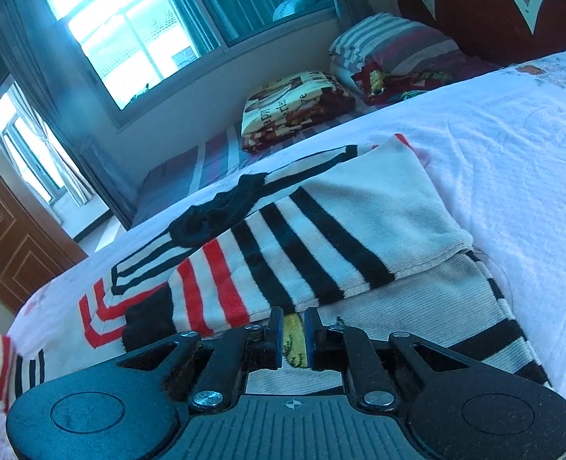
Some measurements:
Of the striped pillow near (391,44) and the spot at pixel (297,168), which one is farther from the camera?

the striped pillow near (391,44)

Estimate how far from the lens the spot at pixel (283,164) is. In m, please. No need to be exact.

0.39 metres

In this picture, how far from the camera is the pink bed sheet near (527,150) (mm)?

216 millimetres

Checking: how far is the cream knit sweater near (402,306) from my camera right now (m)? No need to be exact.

0.17 metres

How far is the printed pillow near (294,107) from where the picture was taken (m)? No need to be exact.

1.09 metres

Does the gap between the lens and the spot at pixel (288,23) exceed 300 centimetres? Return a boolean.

false

